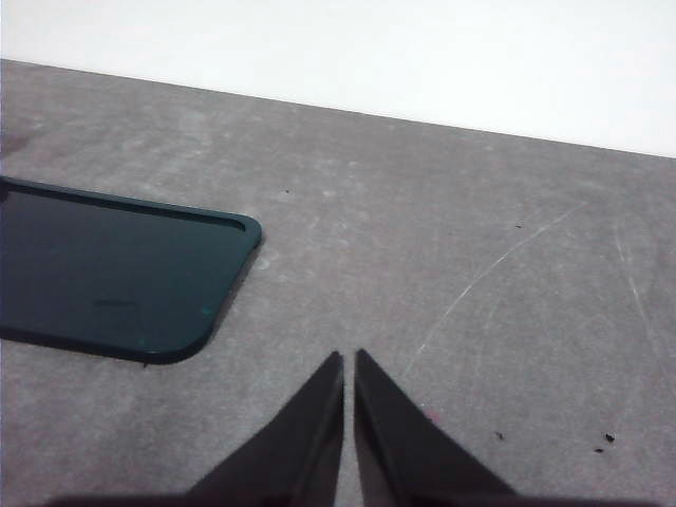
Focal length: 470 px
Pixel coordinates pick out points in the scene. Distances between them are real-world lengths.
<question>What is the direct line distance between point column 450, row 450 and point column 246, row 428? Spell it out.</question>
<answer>Seven inches.</answer>
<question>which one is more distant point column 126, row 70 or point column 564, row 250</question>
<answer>Point column 126, row 70.</answer>
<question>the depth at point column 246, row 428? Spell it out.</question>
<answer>Nine inches.</answer>
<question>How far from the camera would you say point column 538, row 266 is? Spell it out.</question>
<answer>Sixteen inches.</answer>
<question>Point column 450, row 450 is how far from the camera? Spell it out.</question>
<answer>Three inches.</answer>
